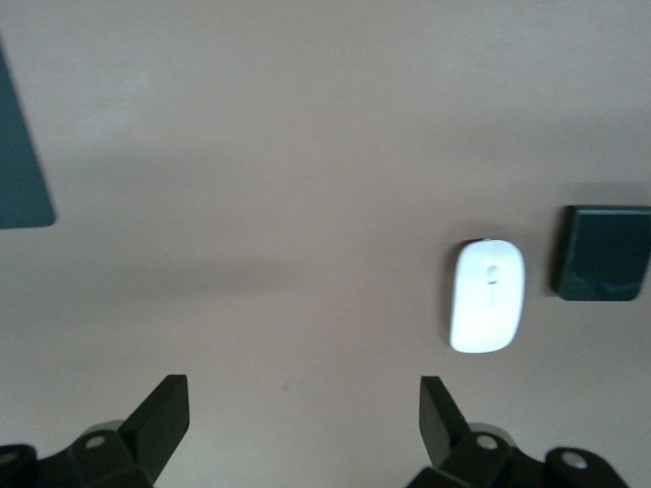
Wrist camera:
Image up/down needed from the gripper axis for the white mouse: up
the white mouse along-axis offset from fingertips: 173 mm
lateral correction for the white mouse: right
